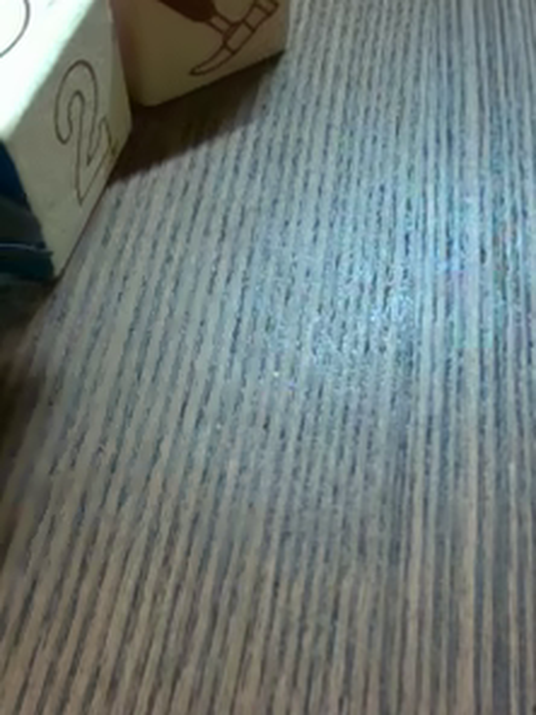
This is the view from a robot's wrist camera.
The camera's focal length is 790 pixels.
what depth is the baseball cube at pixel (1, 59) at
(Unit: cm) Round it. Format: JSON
{"result_cm": 9}
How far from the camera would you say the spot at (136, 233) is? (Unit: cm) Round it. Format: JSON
{"result_cm": 11}
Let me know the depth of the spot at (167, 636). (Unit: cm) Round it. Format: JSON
{"result_cm": 9}
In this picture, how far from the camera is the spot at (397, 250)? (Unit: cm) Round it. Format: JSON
{"result_cm": 11}
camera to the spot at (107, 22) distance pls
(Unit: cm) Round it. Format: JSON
{"result_cm": 10}
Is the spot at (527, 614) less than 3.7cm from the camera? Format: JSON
{"result": false}
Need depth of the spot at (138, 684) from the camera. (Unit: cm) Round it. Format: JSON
{"result_cm": 9}
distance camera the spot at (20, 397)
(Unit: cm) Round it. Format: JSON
{"result_cm": 10}
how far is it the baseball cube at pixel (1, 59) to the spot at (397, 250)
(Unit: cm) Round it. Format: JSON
{"result_cm": 6}
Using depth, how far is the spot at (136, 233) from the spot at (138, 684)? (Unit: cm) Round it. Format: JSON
{"result_cm": 6}
